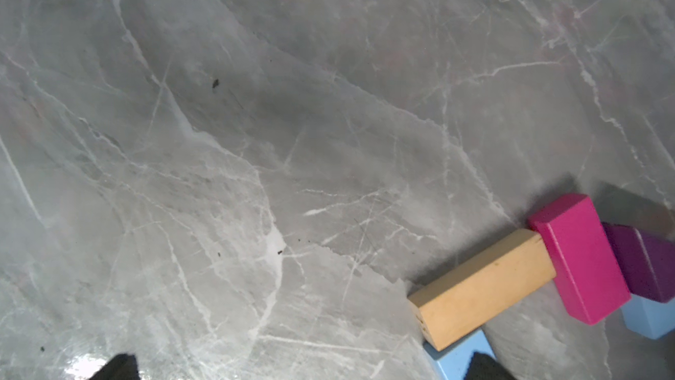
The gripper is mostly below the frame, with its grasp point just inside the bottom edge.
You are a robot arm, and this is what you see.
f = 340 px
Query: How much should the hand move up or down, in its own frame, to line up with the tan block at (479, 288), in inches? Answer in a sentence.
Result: The up/down move of the end effector in its own frame that lines it up with the tan block at (479, 288) is 1.5 in down.
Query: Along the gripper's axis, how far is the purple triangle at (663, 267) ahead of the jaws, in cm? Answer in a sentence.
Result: Looking down the gripper's axis, the fingertips are behind the purple triangle at (663, 267) by 7.2 cm.
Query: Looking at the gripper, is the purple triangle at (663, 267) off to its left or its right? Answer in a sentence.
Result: From the hand's current position, the purple triangle at (663, 267) is to the right.
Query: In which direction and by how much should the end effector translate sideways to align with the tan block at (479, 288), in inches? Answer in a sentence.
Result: The side offset from the fingertips to the tan block at (479, 288) works out to 3.3 in right.
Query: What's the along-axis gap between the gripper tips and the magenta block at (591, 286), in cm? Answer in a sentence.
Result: The axial distance from the jaws to the magenta block at (591, 286) is 7.7 cm.
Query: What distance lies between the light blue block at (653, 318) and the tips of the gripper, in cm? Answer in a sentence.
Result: The distance from the fingertips to the light blue block at (653, 318) is 21.3 cm.
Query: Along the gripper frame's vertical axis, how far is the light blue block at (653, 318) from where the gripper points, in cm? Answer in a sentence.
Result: The up/down offset of the light blue block at (653, 318) from the tool axis, in the tool frame, is 6.4 cm down.
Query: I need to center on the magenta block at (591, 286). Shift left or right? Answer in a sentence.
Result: The magenta block at (591, 286) is positioned to the gripper's right.
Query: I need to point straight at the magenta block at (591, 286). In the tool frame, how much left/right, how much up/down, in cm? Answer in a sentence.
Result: To line the gripper up with the magenta block at (591, 286) in its own frame, it should move 15.0 cm right and 4.4 cm down.
